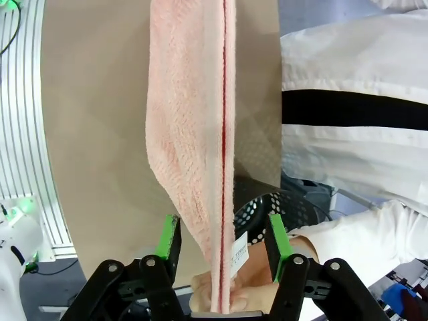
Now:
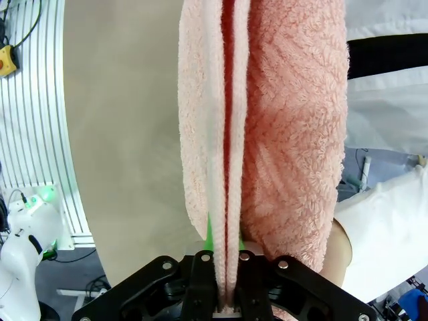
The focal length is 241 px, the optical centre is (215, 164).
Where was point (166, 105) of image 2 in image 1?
[139, 115]
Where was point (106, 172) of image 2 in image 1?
[84, 181]
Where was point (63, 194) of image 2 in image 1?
[43, 205]
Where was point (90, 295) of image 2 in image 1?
hidden
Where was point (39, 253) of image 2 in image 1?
[21, 264]
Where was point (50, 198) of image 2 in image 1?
[30, 209]
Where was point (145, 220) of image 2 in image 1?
[123, 227]
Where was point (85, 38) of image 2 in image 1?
[63, 51]
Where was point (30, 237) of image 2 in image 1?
[12, 247]
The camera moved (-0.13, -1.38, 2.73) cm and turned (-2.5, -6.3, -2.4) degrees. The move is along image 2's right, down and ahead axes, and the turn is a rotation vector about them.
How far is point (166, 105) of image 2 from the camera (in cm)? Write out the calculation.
In image 1: (139, 115)
Lens distortion: small
Without the rotation = (139, 115) rotated by (2.5, 6.3, 2.4) degrees = (169, 103)
Shift in x = 169 - 166 = 3 px, too small to triangulate
Estimated depth ≈ 50.0 cm
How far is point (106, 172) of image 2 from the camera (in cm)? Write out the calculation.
In image 1: (84, 181)
Lens distortion: too large to triangulate
Estimated depth ≈ 51.7 cm
